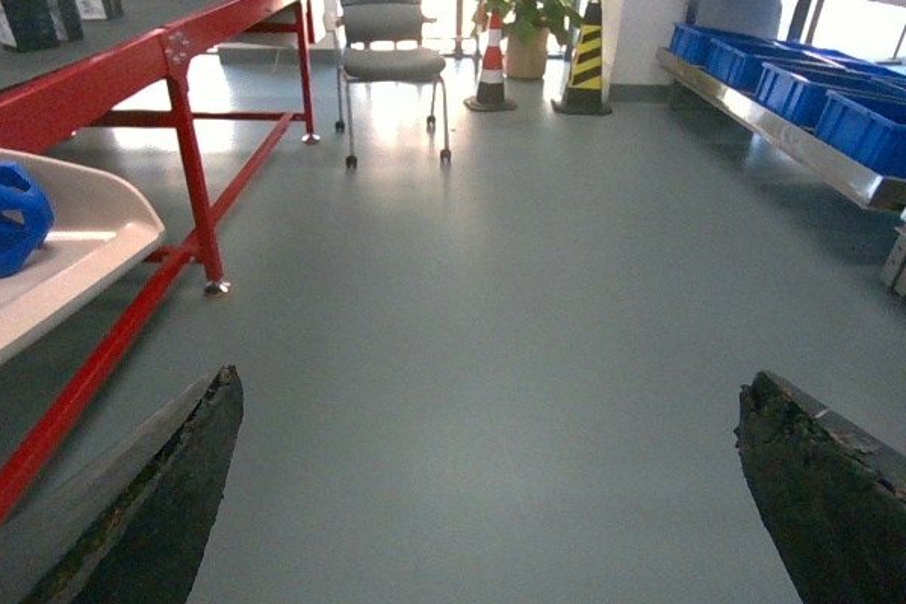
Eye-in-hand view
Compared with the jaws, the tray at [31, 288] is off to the left.
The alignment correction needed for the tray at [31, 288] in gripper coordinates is 195 mm to the left and 83 mm down.
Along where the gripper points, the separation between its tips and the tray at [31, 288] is 152 mm.
